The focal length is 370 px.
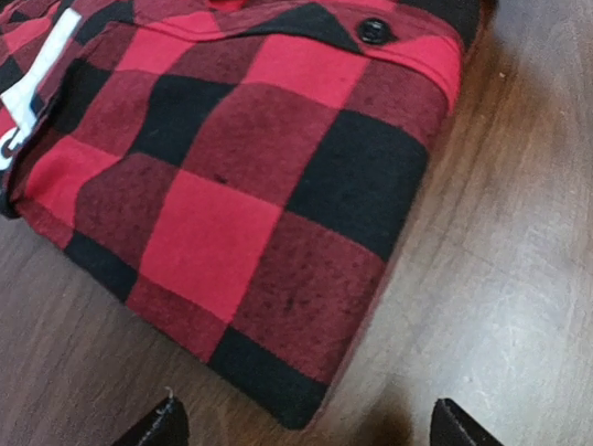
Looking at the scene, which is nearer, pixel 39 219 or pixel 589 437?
pixel 589 437

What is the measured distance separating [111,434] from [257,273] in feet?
0.287

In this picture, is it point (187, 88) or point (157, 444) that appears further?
point (187, 88)

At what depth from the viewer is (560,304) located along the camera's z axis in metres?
0.110

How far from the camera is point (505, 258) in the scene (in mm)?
121

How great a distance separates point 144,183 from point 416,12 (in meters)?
0.119

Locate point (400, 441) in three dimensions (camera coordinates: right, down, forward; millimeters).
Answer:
(34, 71, 103)

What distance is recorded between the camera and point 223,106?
12.1 cm

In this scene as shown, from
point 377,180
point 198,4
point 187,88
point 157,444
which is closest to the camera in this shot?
point 157,444

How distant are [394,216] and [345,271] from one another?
22 millimetres

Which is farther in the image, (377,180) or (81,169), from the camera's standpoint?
(81,169)

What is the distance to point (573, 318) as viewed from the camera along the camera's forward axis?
0.352 ft

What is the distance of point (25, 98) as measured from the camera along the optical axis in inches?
7.17

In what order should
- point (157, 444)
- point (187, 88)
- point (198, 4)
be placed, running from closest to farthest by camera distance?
point (157, 444), point (187, 88), point (198, 4)

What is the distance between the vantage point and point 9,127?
0.179 m

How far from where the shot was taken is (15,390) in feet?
0.411

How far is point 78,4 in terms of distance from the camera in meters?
0.185

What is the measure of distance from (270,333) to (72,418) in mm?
98

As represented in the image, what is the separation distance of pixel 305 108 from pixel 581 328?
0.128 m

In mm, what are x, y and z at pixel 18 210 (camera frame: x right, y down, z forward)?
(-125, -6, 135)

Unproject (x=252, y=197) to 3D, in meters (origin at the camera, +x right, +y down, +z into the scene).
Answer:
(-0.013, -0.008, 0.112)

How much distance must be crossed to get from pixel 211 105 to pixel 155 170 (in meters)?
0.030

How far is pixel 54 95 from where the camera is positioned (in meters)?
0.150
